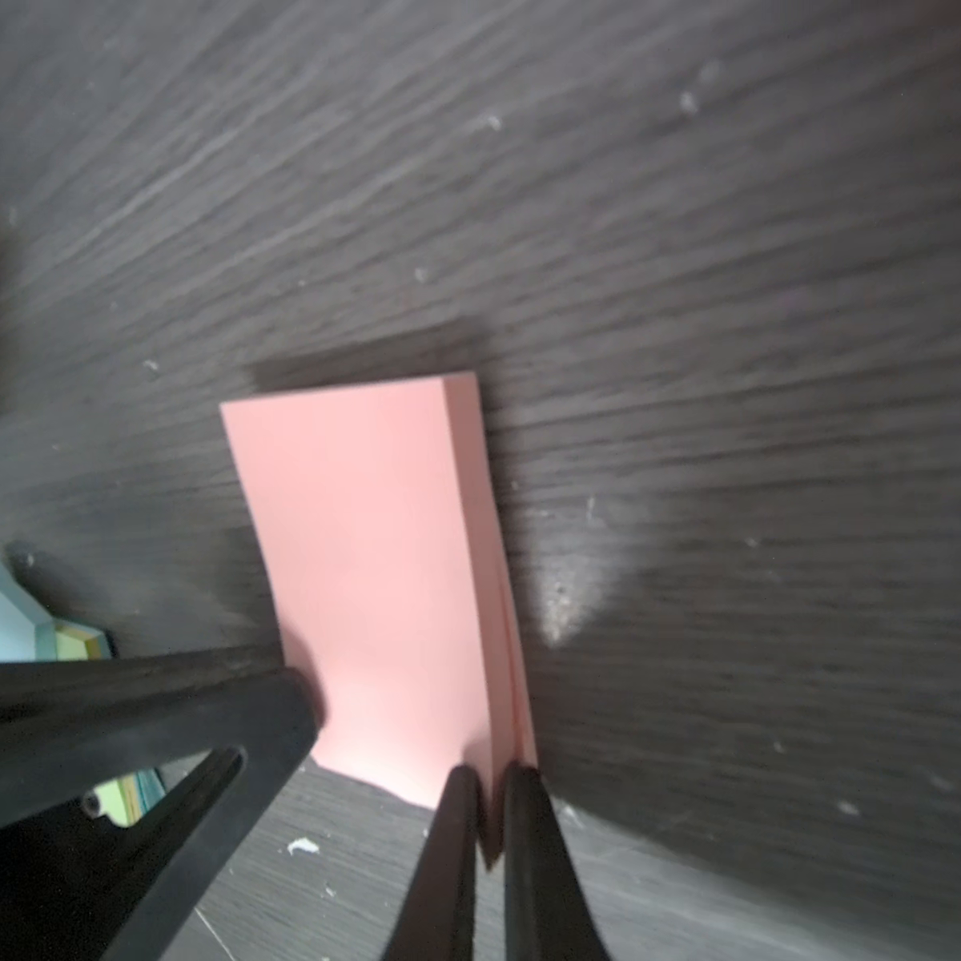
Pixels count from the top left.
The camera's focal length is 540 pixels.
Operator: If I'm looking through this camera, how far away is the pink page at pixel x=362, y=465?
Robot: Looks like 85 millimetres.
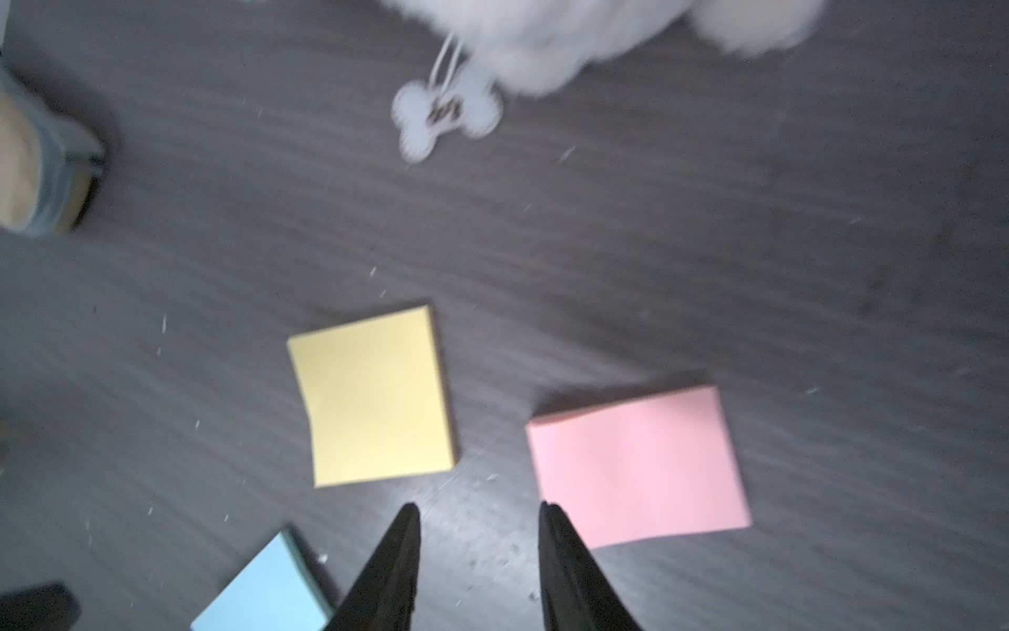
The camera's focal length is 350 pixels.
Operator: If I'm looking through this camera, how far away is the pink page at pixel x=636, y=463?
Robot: Looks like 141 millimetres.
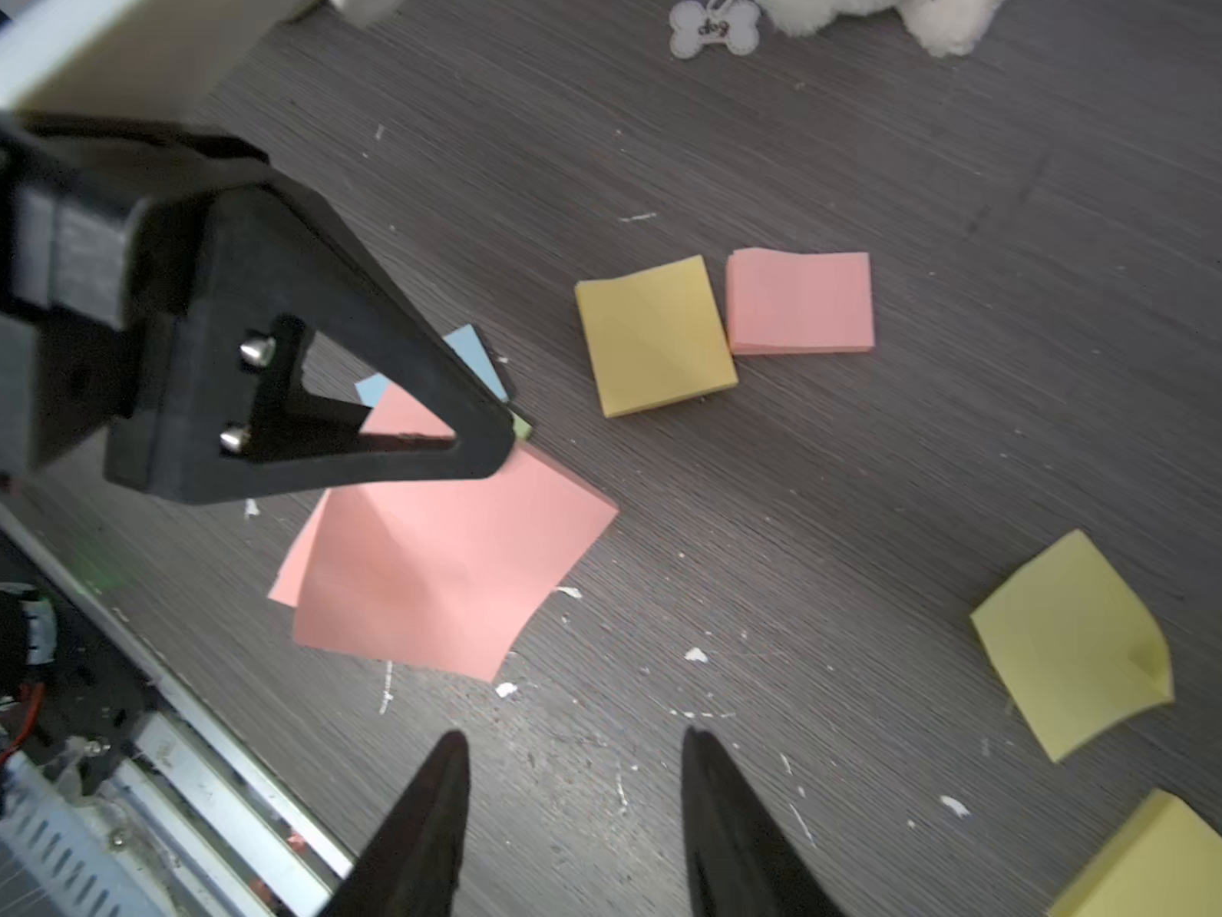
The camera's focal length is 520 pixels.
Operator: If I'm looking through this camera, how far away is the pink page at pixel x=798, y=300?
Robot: Looks like 281 millimetres.
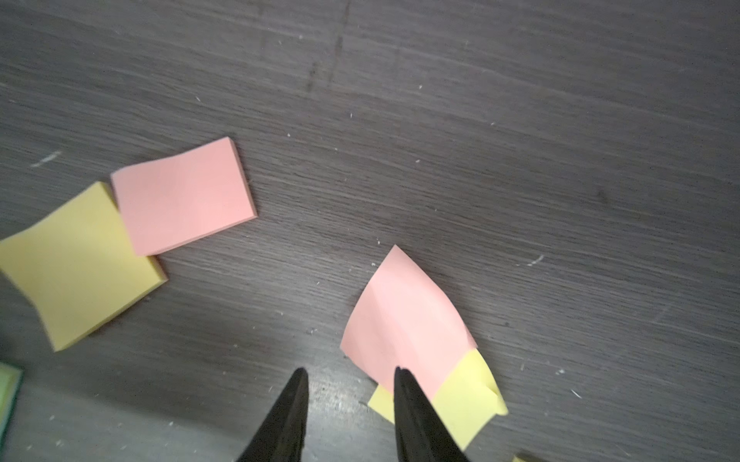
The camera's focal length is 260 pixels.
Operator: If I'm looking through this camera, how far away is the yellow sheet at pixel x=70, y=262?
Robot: Looks like 171 millimetres.
